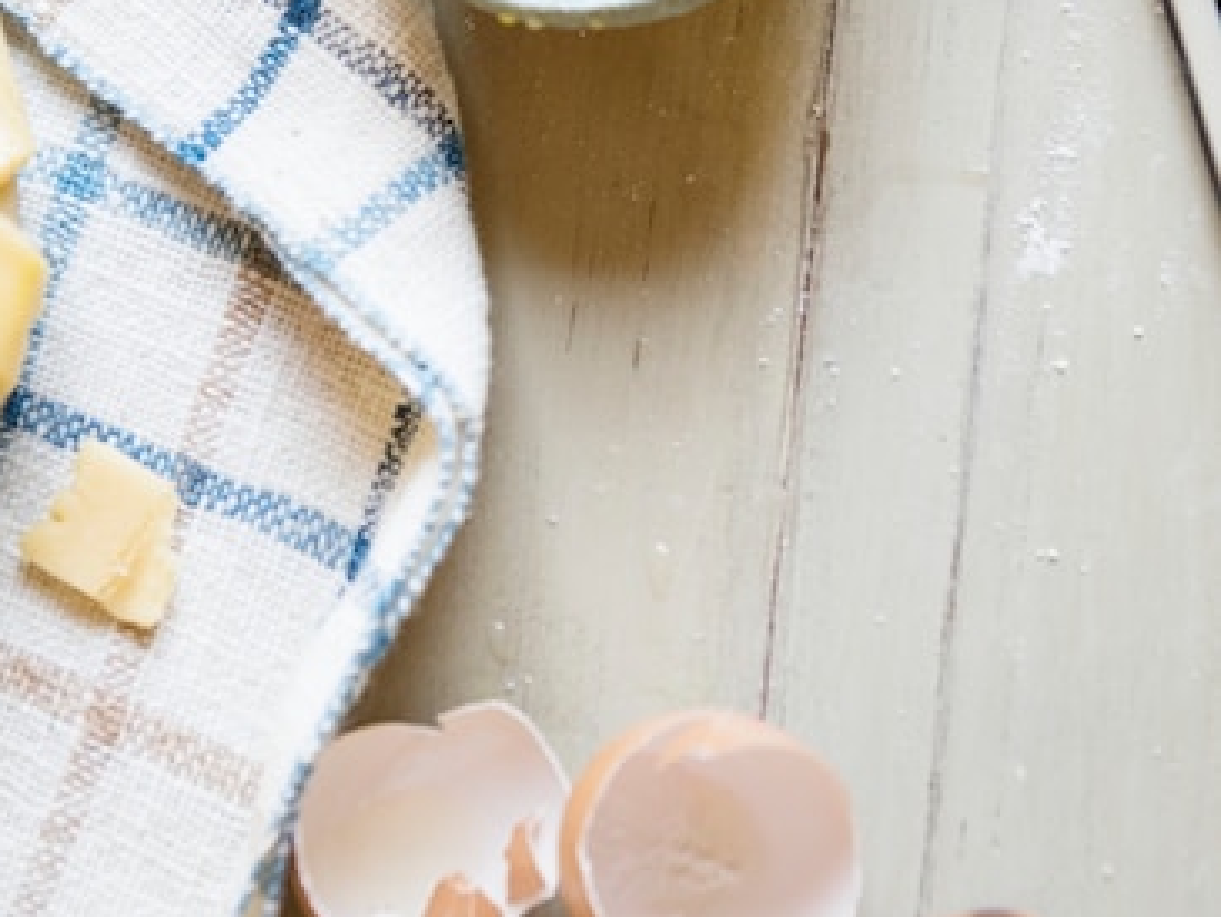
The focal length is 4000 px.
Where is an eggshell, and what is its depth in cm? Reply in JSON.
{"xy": [710, 865], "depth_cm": 61.4}
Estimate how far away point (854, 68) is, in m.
0.645
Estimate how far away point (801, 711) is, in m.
0.637
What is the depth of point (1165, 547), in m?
0.630
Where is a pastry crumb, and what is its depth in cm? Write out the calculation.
Location: (112, 537)
Opposite edges: (85, 443), (135, 627)
Size in pixels = √((135 - 85)² + (627 - 443)²) = 191 px
Physical size ≈ 3.0 cm
Depth = focal length × physical size / size in pixels = 4000 × 3.0 / 191 = 62.8 cm
